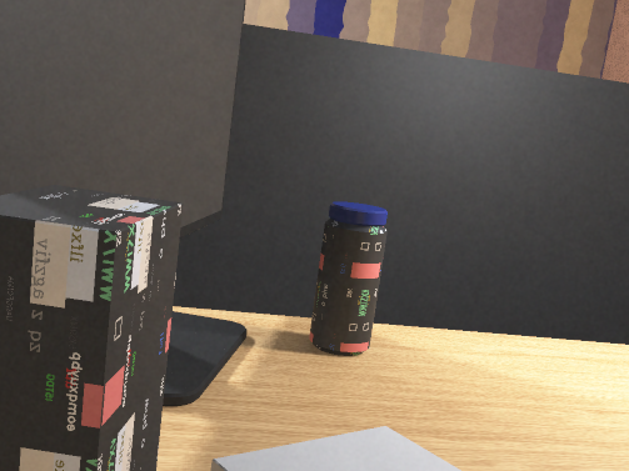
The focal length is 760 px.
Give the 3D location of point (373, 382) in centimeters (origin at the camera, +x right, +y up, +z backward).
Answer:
(5.2, -13.0, -66.6)

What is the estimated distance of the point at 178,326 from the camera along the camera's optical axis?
720 mm

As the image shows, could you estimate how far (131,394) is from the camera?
12.36 inches

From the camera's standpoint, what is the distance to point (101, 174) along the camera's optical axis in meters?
0.533

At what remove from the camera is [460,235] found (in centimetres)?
122.1

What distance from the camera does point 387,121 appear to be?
3.834ft

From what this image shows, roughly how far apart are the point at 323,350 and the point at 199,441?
0.248m

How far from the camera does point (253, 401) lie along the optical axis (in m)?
0.586

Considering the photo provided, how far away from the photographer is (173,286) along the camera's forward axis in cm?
36.4

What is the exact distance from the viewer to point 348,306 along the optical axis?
2.356 ft

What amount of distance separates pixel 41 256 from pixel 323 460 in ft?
0.763

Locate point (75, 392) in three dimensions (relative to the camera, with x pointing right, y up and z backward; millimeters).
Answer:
(-87, -57, -274)
